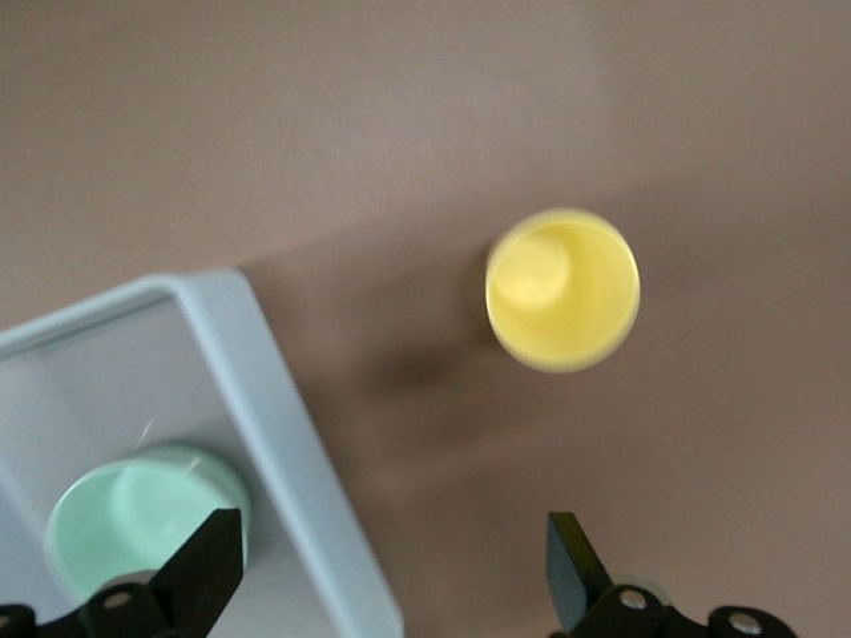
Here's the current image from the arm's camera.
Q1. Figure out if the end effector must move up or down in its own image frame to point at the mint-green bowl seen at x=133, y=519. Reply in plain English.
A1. I'd say down.

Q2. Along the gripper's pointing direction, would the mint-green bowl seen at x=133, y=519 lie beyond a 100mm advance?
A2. Yes.

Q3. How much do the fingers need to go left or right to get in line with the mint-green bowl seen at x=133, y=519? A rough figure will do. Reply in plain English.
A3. 205mm to the left or so.

